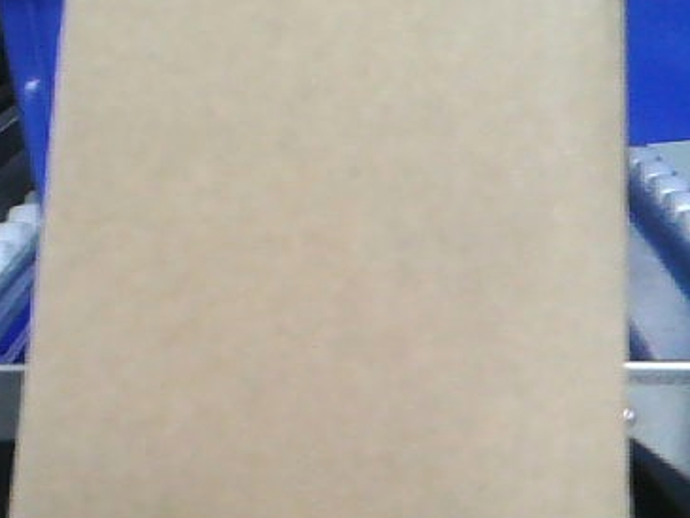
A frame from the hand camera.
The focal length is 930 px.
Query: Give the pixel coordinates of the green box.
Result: not in this picture
Query: Any cardboard box in view?
Result: yes
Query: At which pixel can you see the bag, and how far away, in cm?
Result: can't see any bag
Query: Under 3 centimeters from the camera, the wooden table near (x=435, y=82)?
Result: no wooden table visible
